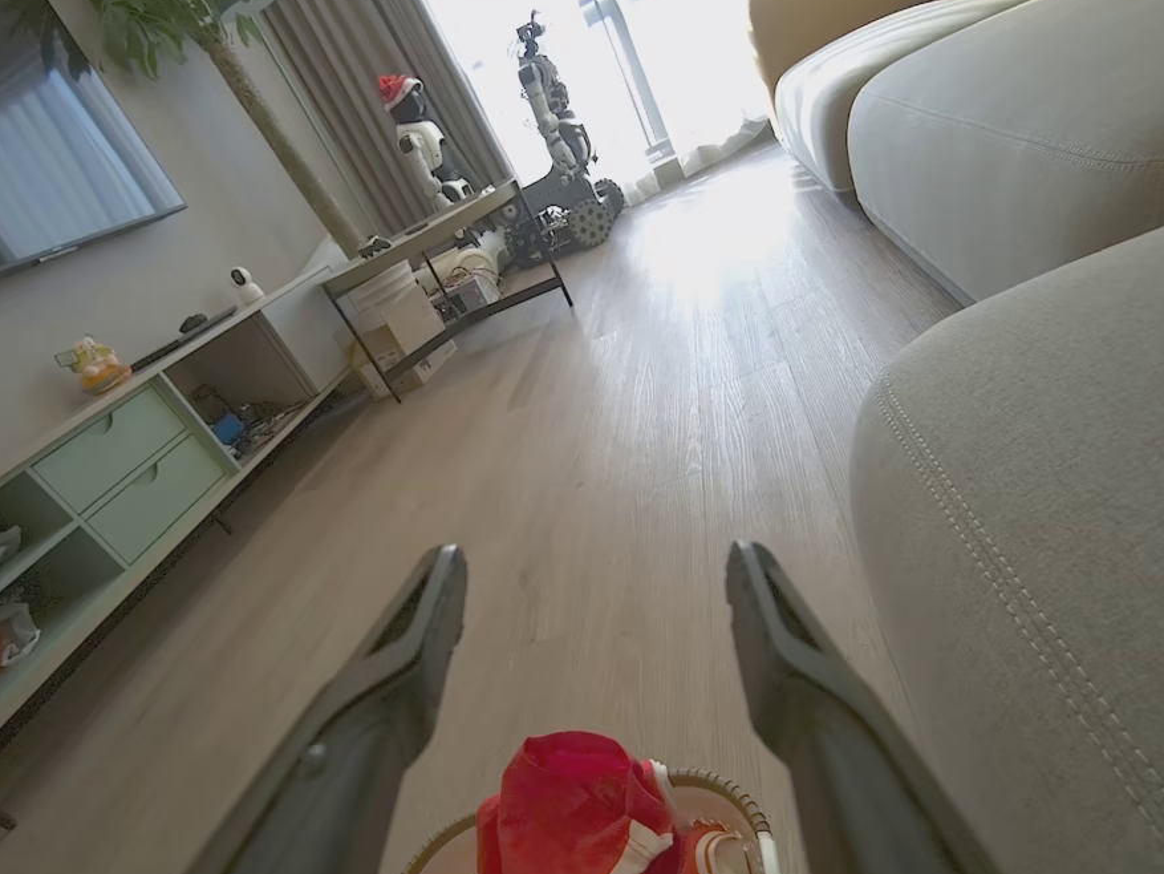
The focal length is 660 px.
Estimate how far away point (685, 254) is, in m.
2.31
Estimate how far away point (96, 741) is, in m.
1.32
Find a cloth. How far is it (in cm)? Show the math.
Location: (600, 868)
Endpoints: (477, 834), (731, 834)
Span in the image = 731 - 477 = 254 px
Physical span ≈ 19.0 cm
Depth = focal length * physical span / span in the image = 660 * 19.0 / 254 = 49.4 cm
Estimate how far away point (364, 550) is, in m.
1.47
